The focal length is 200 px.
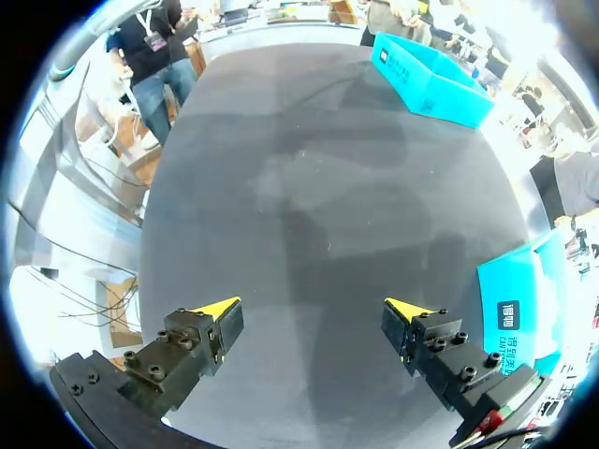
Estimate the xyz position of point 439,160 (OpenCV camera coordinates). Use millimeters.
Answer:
(287, -158, 361)

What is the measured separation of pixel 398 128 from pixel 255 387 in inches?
22.69

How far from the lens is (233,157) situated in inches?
13.34

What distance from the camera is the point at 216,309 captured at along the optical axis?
0.082 meters

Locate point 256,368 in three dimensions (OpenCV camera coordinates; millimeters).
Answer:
(-81, 200, 227)

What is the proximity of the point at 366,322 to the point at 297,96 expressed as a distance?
1.648ft

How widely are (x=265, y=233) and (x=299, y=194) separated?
8.4cm

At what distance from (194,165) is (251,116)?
0.169m

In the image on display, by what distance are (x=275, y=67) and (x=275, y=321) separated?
27.41 inches

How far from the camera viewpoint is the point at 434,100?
0.356m

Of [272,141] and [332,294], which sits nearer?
[332,294]

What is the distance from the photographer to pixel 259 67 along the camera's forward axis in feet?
1.556

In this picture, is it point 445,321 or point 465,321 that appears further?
point 465,321

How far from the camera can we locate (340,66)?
1.587ft

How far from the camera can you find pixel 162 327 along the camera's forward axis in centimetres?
23.1

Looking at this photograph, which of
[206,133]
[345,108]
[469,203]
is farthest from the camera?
[345,108]

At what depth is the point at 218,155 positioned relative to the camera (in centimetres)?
34.1

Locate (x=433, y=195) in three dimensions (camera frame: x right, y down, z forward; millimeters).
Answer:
(236, -68, 328)

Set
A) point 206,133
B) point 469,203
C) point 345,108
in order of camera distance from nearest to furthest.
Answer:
1. point 469,203
2. point 206,133
3. point 345,108

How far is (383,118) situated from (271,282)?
0.427 metres

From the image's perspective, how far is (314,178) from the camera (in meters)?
0.327

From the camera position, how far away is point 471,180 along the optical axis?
0.351 meters
